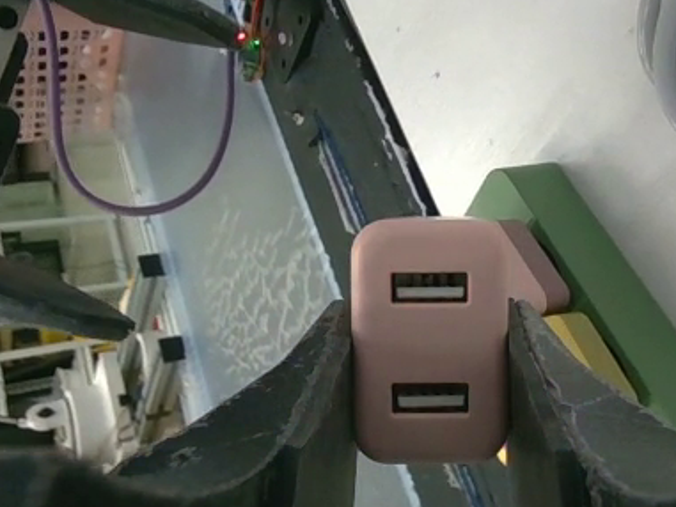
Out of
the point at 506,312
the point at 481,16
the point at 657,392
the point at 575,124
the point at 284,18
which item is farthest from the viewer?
the point at 284,18

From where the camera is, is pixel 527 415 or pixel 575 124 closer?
pixel 527 415

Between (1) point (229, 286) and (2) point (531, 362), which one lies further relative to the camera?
(1) point (229, 286)

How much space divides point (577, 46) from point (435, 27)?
0.102 metres

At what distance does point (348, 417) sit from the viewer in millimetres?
102

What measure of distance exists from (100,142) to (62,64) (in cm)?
15.6

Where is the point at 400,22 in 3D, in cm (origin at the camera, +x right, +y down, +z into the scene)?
(3.4, -12.4, 40.5)

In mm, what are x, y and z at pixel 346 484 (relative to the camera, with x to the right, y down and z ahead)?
(2, 30, 101)

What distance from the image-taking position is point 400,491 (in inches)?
18.16

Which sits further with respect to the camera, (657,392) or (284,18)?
(284,18)

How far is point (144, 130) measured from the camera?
91.8 centimetres

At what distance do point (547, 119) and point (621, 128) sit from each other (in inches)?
1.67

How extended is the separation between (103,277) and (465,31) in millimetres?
5013

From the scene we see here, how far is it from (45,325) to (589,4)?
0.224 metres

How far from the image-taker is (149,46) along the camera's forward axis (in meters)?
0.855

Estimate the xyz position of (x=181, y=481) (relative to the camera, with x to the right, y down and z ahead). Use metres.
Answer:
(-0.013, 0.020, 0.070)

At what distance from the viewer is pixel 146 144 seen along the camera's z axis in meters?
0.927

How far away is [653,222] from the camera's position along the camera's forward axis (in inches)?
10.49

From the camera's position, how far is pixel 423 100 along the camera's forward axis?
0.393m

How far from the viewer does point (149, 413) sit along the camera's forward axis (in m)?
0.979

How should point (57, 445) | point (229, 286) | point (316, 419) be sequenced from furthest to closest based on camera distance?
point (57, 445)
point (229, 286)
point (316, 419)

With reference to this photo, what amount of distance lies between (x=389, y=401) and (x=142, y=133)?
2.815 feet

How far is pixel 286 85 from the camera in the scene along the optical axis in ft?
1.765
